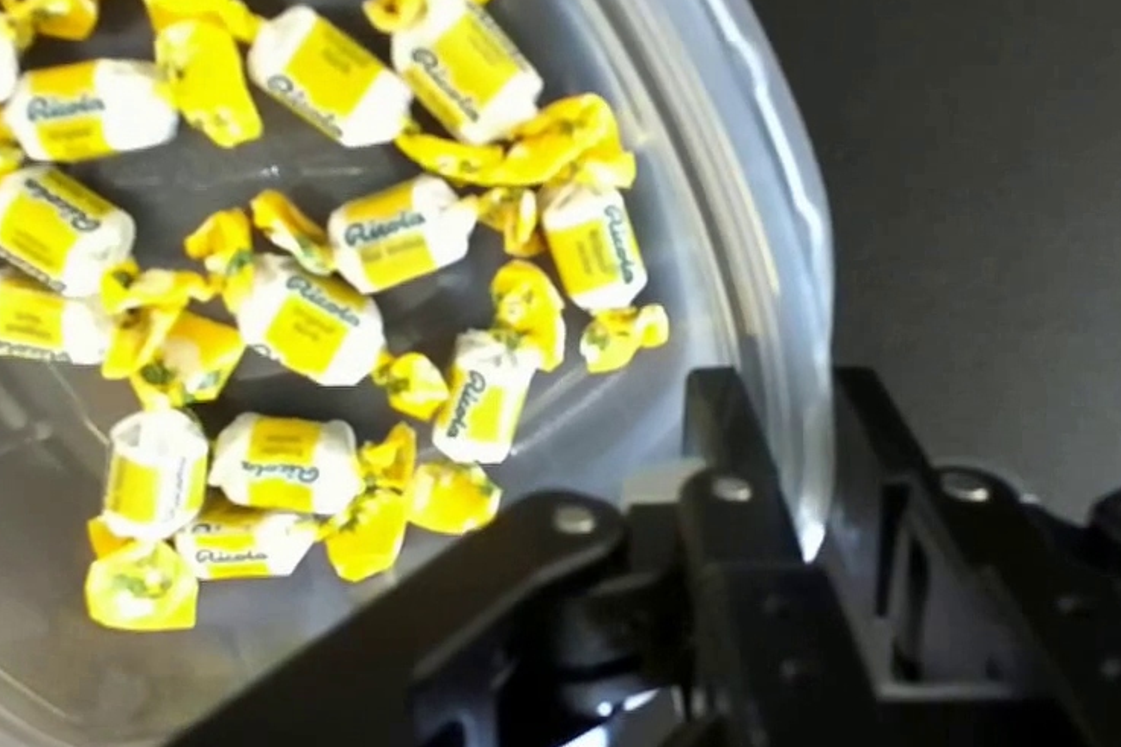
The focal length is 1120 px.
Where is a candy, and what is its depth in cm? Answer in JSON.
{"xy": [324, 81], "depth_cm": 18.2}
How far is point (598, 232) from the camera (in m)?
0.189
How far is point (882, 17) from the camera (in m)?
0.204
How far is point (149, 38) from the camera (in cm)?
19.2
